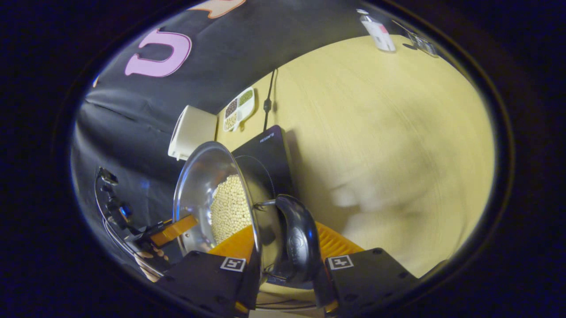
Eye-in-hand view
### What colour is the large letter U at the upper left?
The letter U is pinkish purple.

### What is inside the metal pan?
Small, pale, round pieces

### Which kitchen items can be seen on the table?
A metal pan and a cooktop

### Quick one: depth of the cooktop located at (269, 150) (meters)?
0.242

